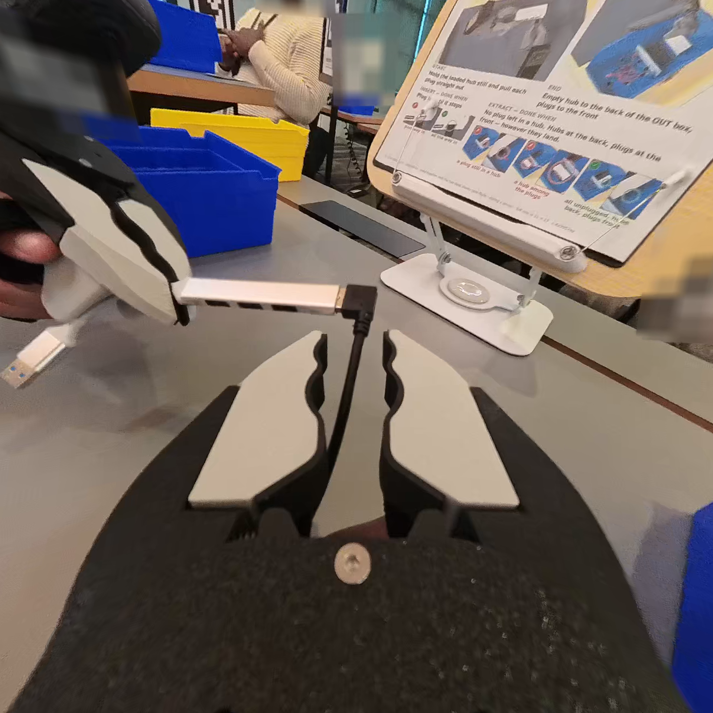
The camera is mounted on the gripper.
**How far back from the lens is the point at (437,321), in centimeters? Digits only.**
38.1

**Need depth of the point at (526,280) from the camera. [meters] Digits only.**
0.522

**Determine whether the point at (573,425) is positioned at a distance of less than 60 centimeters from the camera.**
Yes

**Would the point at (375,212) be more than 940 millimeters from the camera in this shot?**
No

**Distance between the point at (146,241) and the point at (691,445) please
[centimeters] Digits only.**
49.3

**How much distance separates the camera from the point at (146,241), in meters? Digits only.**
0.172

